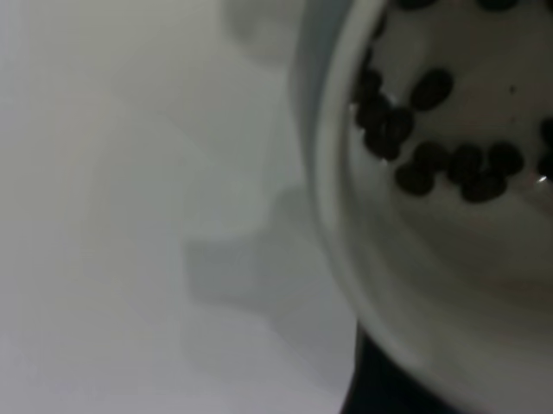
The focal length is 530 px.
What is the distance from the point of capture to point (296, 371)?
216 mm

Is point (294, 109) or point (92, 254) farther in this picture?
point (92, 254)

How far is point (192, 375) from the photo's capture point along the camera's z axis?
230 mm

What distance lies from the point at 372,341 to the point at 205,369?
14.2 centimetres

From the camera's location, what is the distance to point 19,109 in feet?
0.646

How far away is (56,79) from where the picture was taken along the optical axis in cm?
19.1

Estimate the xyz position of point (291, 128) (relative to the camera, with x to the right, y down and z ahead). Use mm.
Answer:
(3, -30, 183)

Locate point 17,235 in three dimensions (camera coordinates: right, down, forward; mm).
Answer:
(-107, 9, 217)

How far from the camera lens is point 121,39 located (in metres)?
0.183

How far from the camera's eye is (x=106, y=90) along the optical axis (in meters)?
0.190

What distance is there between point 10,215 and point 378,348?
17.2cm

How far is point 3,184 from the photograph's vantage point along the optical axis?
0.685 ft

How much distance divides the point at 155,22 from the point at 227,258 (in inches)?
3.51

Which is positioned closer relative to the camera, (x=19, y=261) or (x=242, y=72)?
(x=242, y=72)

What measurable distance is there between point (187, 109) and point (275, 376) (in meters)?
0.114

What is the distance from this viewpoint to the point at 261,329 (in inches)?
8.51

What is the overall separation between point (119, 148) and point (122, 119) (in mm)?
11

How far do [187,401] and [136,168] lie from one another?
106 millimetres

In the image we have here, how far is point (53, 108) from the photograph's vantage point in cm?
19.5

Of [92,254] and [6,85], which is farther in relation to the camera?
[92,254]

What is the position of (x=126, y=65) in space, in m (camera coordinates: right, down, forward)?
(-0.054, -0.052, 0.186)
